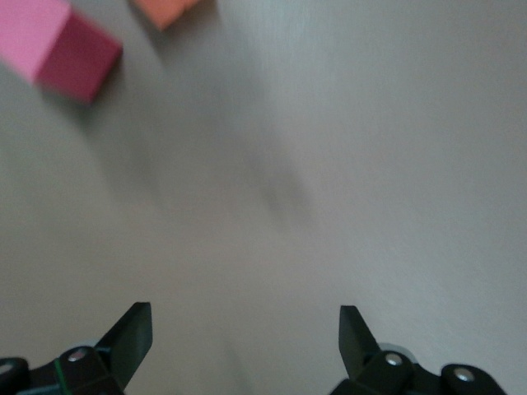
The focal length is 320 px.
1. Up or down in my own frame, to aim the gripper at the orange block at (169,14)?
up
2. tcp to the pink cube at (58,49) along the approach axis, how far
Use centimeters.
7.9
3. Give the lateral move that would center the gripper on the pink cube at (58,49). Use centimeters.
left 14.0
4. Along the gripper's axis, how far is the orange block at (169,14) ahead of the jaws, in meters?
0.116
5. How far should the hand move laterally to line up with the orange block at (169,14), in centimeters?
left 7.0
